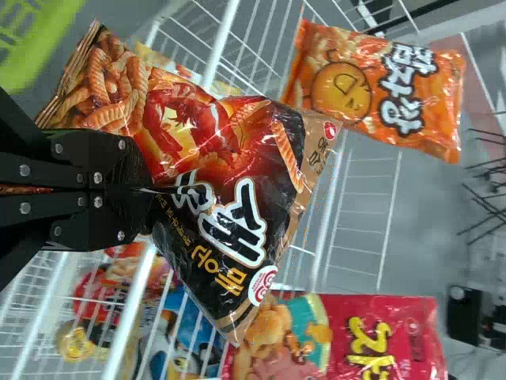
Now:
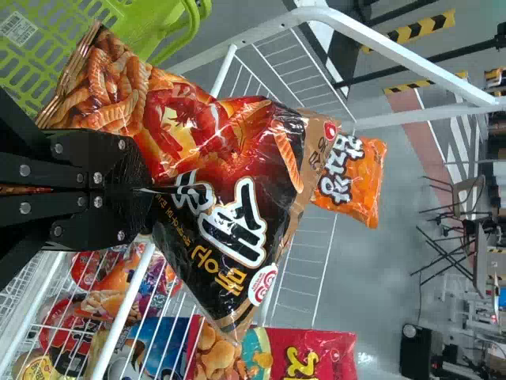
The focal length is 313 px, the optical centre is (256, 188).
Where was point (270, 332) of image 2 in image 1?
[325, 300]
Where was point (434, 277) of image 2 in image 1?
[483, 236]
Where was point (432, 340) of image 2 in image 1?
[482, 301]
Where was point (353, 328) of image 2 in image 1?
[396, 290]
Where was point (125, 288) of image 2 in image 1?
hidden
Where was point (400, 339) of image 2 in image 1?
[446, 300]
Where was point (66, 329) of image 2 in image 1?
[95, 301]
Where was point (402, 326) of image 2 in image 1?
[447, 287]
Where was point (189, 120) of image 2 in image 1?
moved
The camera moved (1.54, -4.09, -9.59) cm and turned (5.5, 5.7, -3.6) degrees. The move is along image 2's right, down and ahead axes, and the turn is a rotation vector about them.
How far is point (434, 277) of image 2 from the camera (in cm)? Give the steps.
Match in image 1: (483, 236)
Lens distortion: small
With the camera's turn undone = (483, 236) rotated by (-5.5, -5.7, 3.6) degrees = (438, 276)
Disparity in x = 438 - 434 = 4 px, too small to triangulate
Depth by eye ≈ 436.3 cm
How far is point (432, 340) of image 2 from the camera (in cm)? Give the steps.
Match in image 1: (482, 301)
Lens distortion: small
With the camera's turn undone = (482, 301) rotated by (-5.5, -5.7, 3.6) degrees = (438, 341)
Disparity in x = 438 - 432 = 6 px, too small to triangulate
Depth by eye ≈ 337.8 cm
